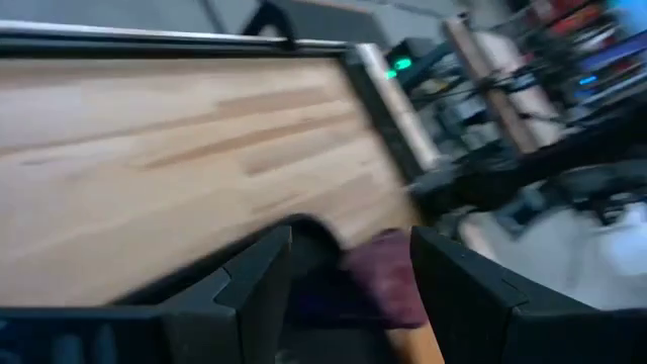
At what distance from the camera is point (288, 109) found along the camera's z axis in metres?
0.528

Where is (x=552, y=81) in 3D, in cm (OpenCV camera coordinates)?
(138.6, -63.1, 197.9)

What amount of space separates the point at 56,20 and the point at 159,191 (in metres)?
1.303

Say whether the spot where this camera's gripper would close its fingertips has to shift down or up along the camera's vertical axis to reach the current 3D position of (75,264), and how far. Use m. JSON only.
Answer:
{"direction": "down", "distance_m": 0.049}

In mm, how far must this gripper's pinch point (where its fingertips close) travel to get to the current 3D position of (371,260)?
180

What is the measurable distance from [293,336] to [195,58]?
38.3 centimetres

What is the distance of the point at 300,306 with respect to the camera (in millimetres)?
365

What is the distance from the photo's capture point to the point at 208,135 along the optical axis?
41.4 centimetres

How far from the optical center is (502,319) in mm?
61

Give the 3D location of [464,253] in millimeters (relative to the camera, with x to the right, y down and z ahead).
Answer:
(36, 18, 84)

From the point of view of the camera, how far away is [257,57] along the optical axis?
1.726 ft

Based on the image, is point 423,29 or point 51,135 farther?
point 423,29

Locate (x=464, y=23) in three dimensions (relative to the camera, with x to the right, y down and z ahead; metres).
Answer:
(0.668, -0.774, 1.562)

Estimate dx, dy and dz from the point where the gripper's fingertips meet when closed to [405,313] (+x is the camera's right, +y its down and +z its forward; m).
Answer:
(0.064, 0.100, 0.191)

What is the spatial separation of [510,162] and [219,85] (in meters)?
0.480

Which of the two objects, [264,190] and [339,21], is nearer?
[264,190]

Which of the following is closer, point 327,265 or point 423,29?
point 327,265

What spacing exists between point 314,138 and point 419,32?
3.692 metres

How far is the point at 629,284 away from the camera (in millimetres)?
4279

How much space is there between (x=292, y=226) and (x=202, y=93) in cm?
21.3

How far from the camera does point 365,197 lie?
0.562m

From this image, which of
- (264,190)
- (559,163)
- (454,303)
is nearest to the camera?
(454,303)

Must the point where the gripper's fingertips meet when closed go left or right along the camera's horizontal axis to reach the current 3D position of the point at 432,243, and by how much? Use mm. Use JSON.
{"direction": "right", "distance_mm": 20}

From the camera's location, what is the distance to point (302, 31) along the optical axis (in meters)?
2.191

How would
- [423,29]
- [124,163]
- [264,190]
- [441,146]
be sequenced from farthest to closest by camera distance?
1. [423,29]
2. [441,146]
3. [264,190]
4. [124,163]

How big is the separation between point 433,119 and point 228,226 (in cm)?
240.9

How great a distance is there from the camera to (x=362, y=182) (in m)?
0.575
